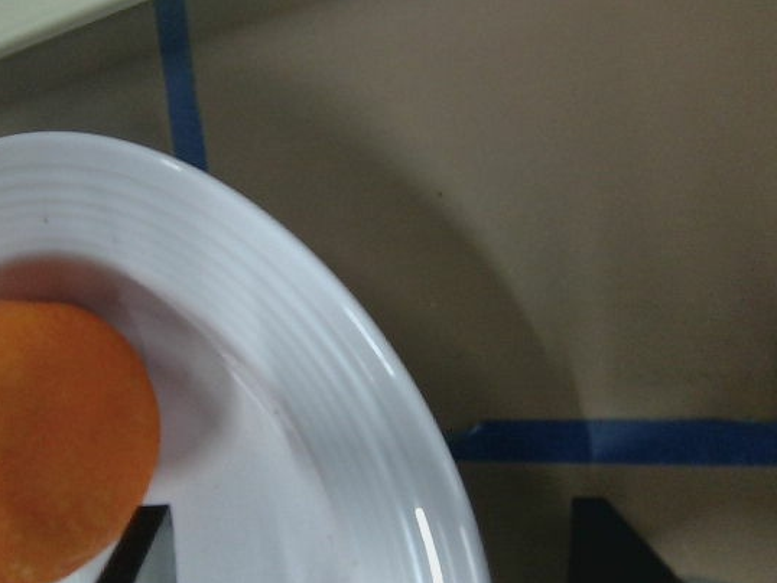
Along the gripper's own axes, the orange at 7,420 is offset from the fingertips by 0.08 m to the left, 0.03 m up and 0.01 m back.
Pointing the TCP at the plate at 306,476 means moving it in the image up.
To center on the plate at 306,476, the arm must translate left.
